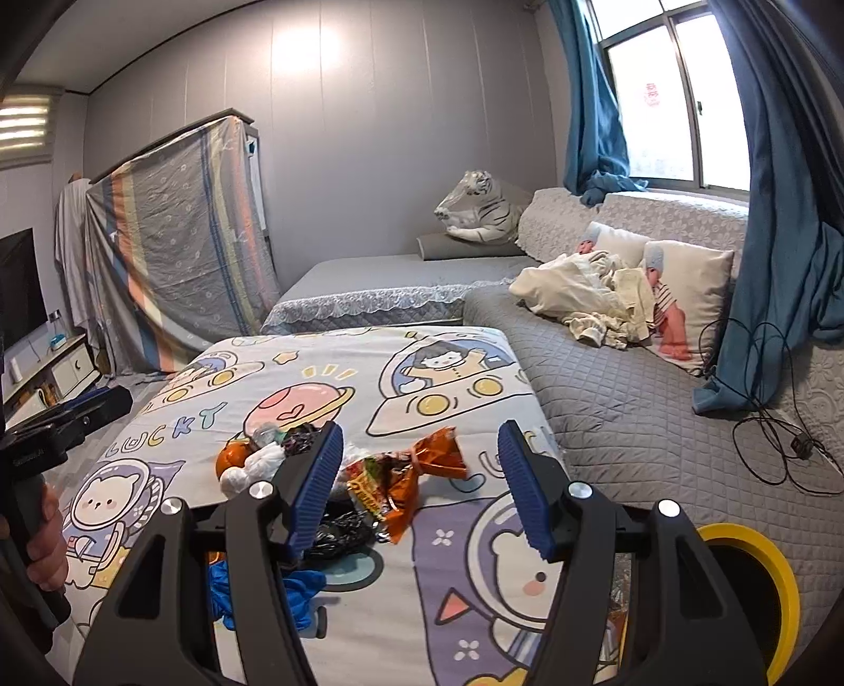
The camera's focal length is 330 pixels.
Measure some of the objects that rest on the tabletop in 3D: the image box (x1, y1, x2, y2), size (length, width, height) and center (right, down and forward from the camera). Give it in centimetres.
- orange snack wrapper: [346, 427, 468, 544]; [10.5, 6.5, 5.7]; [-1.4, 13.2, 29.4] cm

